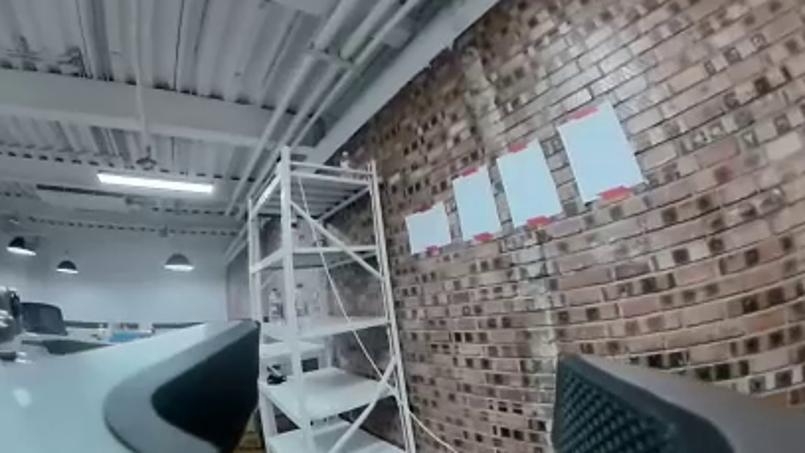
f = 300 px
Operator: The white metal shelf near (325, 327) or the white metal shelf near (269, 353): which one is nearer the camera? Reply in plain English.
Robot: Closer: the white metal shelf near (325, 327)
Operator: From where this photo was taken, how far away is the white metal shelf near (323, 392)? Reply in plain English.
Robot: Approximately 1.515 m.
